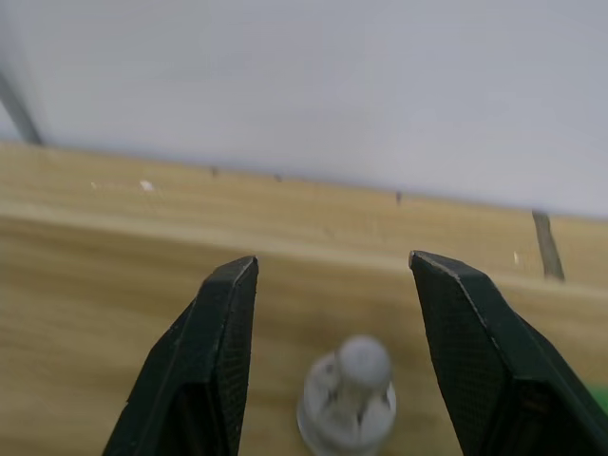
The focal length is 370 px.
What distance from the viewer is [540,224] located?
18.5cm

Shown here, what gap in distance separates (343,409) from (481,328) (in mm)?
52

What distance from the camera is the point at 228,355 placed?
0.066 m

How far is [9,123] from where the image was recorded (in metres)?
0.228

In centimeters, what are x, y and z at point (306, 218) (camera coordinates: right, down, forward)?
(0.1, -0.6, 17.4)

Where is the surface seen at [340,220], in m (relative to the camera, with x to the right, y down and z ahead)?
(0.017, -0.004, 0.173)

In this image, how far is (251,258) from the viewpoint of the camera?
0.307ft

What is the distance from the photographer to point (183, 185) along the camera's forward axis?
18.9cm

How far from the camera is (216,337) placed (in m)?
0.064

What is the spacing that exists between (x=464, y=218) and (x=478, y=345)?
0.129 metres

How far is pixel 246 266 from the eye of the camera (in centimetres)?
8.9

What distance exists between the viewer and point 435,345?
8.5 centimetres

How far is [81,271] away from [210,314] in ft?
0.342

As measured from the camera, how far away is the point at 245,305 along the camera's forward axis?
0.083 meters

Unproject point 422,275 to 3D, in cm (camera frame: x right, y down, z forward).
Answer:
(3.1, 1.2, 9.5)

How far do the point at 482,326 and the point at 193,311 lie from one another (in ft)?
0.174
